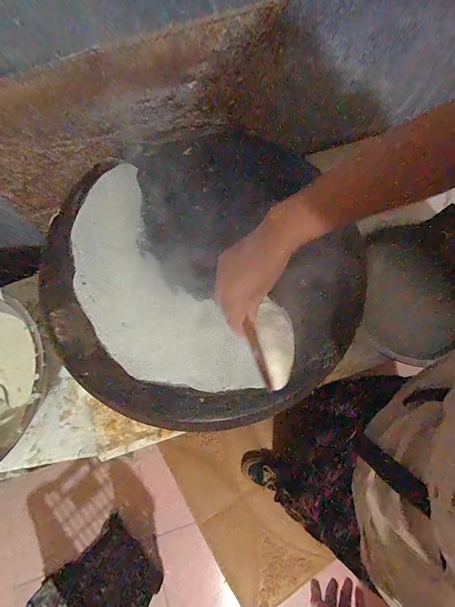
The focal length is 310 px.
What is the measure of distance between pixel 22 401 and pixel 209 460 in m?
0.706

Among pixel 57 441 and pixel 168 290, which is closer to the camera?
pixel 168 290

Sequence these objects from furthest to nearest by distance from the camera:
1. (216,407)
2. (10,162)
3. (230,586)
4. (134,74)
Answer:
(230,586) → (10,162) → (134,74) → (216,407)

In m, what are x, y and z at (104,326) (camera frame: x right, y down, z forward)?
(-0.187, 0.035, 0.481)

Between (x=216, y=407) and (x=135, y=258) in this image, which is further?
(x=135, y=258)

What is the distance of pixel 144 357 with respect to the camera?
0.469 m

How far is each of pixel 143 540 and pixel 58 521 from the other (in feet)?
0.945

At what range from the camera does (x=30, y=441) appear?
69.1cm

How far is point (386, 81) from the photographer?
24.46 inches

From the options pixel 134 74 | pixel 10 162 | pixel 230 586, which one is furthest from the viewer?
pixel 230 586

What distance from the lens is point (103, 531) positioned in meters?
1.025

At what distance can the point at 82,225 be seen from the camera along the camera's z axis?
540 mm

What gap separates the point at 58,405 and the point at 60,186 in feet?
1.627

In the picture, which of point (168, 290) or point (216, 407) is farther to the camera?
point (168, 290)

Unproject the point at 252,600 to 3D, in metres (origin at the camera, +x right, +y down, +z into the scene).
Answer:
(0.080, 0.928, 0.984)

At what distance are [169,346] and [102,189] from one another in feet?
1.015

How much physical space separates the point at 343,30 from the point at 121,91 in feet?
1.356

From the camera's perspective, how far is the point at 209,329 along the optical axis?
0.481 meters

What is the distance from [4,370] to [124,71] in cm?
64.8

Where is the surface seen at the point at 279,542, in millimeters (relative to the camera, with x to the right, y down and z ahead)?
(172, 786, 1038)

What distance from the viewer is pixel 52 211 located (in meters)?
0.764

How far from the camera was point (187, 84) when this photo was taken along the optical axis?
0.599 metres

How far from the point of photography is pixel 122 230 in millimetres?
530
